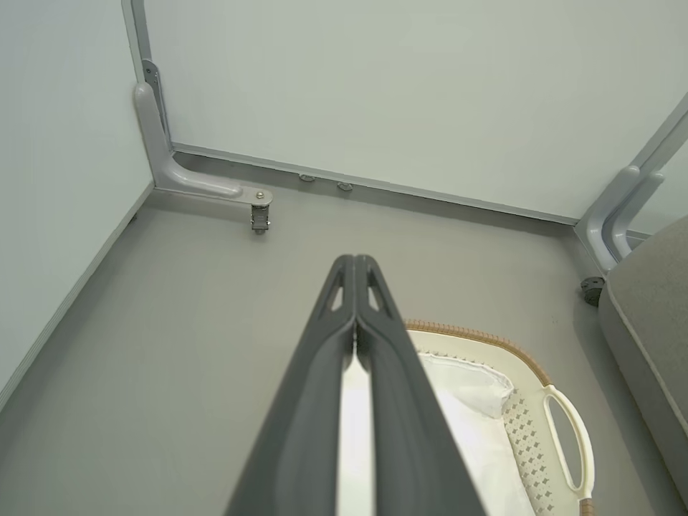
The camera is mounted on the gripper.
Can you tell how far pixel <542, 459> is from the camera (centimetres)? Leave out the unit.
39.6
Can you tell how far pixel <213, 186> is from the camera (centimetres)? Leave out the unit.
63.3
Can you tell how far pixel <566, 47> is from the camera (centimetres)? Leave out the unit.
54.9
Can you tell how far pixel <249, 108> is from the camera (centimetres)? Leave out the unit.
64.6
